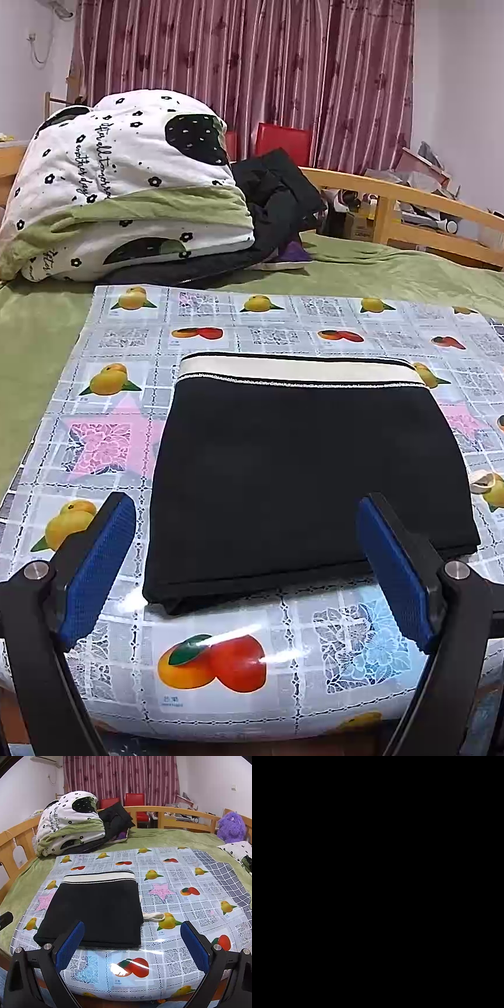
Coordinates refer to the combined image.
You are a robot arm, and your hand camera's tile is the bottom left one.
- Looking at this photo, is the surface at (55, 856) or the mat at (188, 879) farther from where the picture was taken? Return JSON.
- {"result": "surface at (55, 856)"}
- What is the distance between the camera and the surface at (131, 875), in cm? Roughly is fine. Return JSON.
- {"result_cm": 41}
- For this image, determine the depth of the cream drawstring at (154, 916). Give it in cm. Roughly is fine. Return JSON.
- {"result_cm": 33}
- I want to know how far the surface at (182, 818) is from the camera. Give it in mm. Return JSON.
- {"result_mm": 1763}
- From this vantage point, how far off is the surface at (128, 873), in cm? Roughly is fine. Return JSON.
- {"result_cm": 41}
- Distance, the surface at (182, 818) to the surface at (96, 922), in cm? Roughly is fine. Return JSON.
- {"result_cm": 221}
